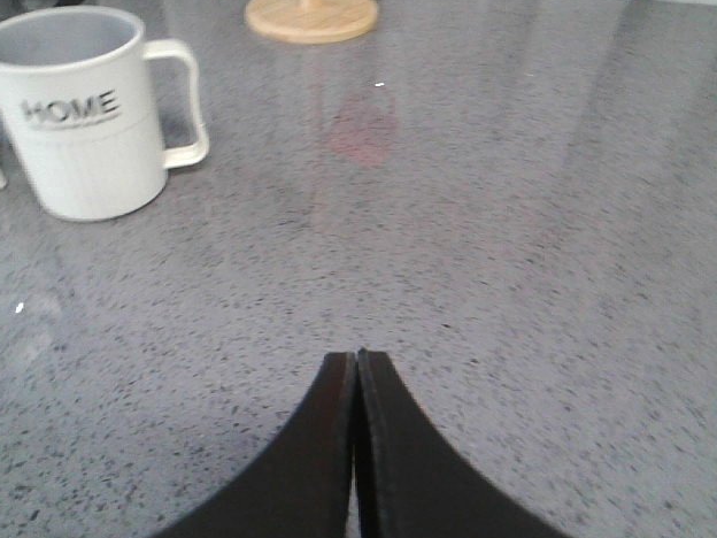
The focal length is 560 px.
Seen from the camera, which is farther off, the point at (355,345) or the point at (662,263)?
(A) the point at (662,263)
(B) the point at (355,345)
(A) the point at (662,263)

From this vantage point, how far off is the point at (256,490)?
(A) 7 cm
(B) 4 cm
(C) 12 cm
(A) 7 cm

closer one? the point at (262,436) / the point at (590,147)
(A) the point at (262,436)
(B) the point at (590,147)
(A) the point at (262,436)

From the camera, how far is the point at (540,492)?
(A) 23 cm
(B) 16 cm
(A) 23 cm

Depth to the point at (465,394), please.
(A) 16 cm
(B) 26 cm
(B) 26 cm

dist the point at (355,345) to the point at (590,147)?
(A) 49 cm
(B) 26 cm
(B) 26 cm

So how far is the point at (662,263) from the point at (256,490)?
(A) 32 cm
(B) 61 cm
(A) 32 cm

